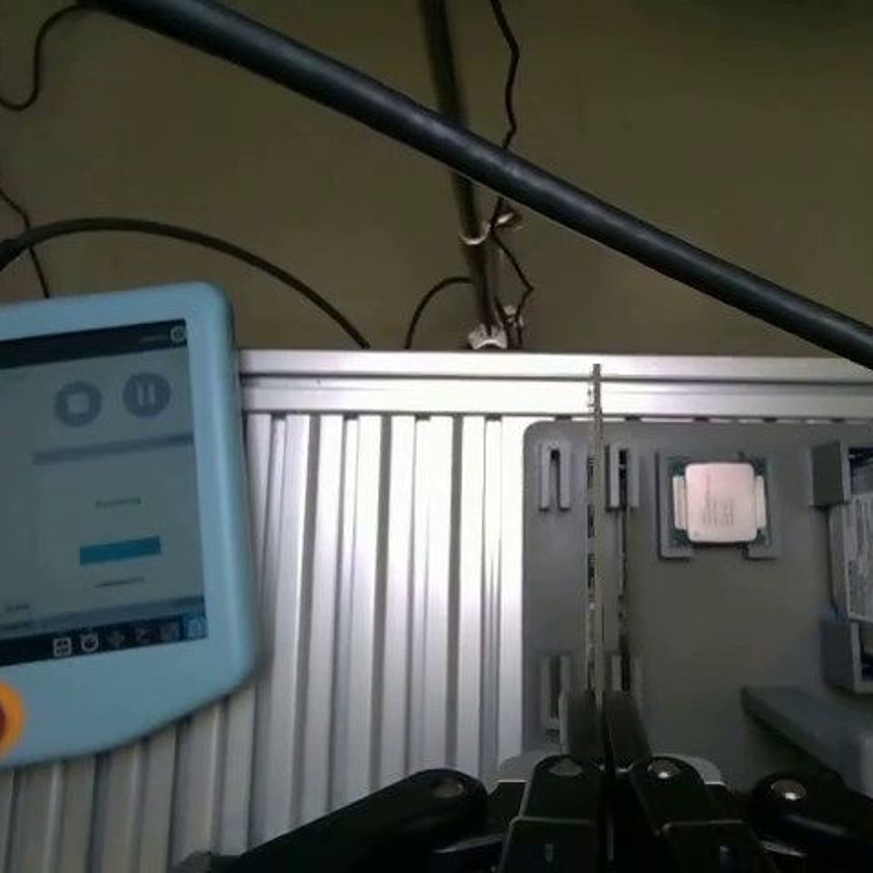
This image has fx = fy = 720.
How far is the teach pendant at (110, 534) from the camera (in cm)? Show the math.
Actual size ≈ 22.4 cm
Edge pixels: (110, 293), (110, 746)
Size in the image = 746 − 293 = 453 px
Distance = focal length × actual size / size in the image = 720 × 22.4 / 453 = 35.6 cm
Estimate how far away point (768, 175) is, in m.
1.36
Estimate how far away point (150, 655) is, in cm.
34.3
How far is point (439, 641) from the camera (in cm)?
38.6
